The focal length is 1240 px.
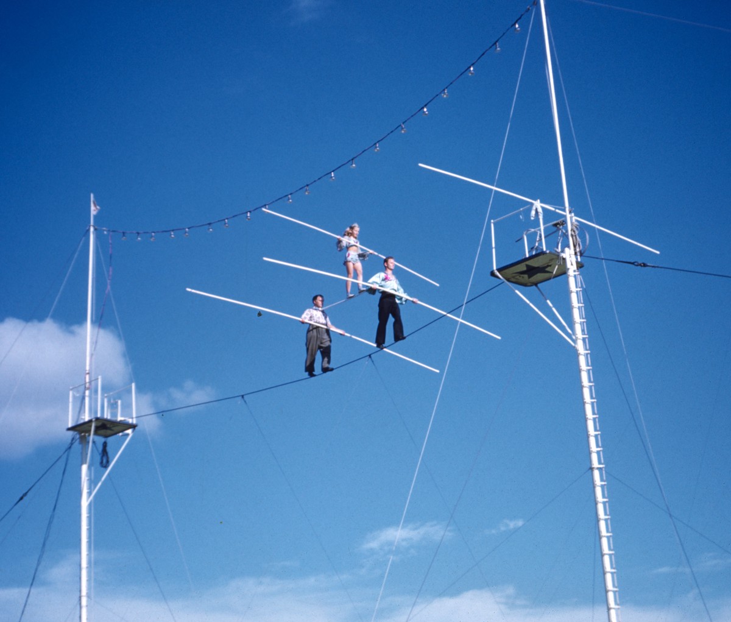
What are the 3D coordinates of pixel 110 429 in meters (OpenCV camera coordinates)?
(-6.56, 3.04, 31.86)

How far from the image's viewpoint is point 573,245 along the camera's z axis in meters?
22.2

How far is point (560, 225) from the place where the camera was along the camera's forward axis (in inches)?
876

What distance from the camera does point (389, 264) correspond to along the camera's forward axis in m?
24.9

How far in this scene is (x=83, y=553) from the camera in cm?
3144

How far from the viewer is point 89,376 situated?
32.3 metres

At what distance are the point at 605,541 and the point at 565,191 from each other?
21.1 feet

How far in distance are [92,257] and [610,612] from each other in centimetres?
1878

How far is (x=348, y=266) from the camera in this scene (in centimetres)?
2534

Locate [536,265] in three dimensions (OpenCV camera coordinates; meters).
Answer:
(3.08, -0.81, 22.20)

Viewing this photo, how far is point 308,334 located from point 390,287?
199 cm

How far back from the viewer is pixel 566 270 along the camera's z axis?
2219 centimetres

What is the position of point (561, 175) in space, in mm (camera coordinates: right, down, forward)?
(3585, -2479, 22594)

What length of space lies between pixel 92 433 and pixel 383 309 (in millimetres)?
10562

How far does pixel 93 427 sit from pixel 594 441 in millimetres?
15214

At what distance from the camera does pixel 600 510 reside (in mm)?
20125

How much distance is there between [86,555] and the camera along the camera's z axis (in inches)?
1236
